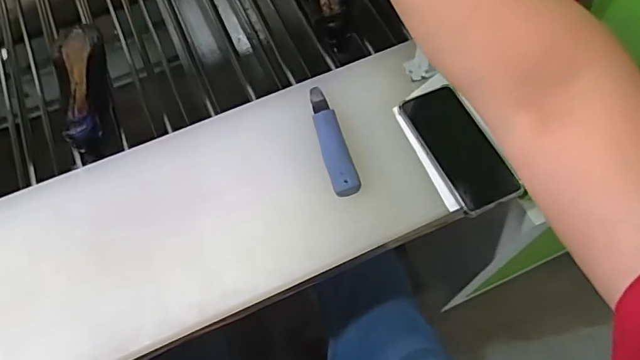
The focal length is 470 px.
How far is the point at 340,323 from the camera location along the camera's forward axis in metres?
0.673

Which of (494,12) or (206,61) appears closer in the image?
(494,12)

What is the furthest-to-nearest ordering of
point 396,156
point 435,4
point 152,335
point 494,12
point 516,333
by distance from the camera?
point 516,333
point 396,156
point 152,335
point 435,4
point 494,12

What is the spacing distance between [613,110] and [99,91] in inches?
24.65

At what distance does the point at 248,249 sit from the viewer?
0.532 metres

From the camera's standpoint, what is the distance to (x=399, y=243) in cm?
53.8

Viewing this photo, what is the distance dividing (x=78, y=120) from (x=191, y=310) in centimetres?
30.0

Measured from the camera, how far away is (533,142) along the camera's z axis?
27.9cm

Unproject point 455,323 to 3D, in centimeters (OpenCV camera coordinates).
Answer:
(33.9, 35.9, 117.1)

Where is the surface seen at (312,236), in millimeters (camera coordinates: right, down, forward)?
(-9, 65, 535)

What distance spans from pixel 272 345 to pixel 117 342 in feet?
2.258

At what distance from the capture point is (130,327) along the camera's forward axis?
0.501m

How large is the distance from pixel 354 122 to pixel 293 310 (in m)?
0.526

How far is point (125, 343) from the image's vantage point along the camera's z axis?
0.495 m

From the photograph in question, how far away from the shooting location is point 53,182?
0.564 m

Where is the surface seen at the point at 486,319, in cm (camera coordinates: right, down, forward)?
(40.3, 33.8, 113.6)

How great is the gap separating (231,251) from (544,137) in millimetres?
364

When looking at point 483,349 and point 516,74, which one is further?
point 483,349

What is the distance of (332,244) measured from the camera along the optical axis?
1.738ft

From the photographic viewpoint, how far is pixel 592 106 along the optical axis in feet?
0.829

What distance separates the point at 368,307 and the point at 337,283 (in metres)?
0.055

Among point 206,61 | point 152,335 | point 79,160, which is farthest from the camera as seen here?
point 206,61

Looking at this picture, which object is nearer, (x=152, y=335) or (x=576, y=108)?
(x=576, y=108)
